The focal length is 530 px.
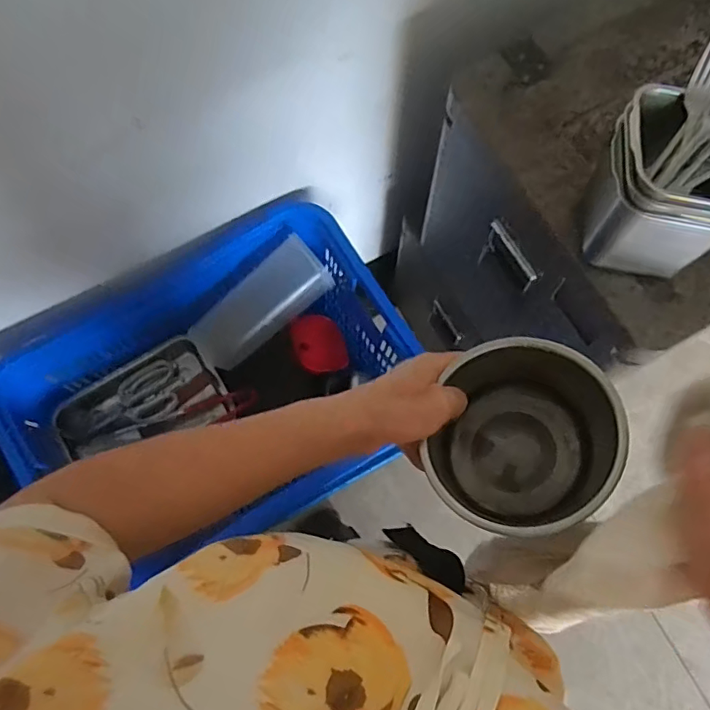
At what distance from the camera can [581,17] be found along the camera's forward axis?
74.3cm

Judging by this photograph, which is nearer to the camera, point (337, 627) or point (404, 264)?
point (337, 627)

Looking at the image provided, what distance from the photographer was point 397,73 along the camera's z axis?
0.88 meters

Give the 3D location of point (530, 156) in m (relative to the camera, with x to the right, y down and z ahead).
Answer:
(0.209, -0.231, 0.663)

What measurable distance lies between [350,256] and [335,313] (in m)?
0.13

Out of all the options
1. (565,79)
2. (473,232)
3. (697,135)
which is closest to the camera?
(697,135)

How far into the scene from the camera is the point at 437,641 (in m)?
0.25

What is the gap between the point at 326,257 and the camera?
0.98 metres

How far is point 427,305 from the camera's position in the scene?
1175 mm

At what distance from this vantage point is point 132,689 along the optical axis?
19.2cm

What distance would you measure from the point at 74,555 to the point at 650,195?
0.55m

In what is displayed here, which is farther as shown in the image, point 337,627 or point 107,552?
point 107,552

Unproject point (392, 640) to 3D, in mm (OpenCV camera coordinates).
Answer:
(18, 139, 240)

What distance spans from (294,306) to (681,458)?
0.74 m

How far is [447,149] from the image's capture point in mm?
789

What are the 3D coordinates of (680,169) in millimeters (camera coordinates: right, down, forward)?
(328, -182, 556)

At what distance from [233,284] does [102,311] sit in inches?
8.87

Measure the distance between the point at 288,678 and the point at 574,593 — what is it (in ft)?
0.58

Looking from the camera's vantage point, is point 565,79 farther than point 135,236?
No

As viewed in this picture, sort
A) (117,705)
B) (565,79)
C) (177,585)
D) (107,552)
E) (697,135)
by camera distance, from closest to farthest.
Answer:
1. (117,705)
2. (177,585)
3. (107,552)
4. (697,135)
5. (565,79)

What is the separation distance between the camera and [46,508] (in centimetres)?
30.7

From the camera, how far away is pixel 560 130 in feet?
2.26

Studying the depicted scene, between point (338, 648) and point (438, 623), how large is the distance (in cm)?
5.9
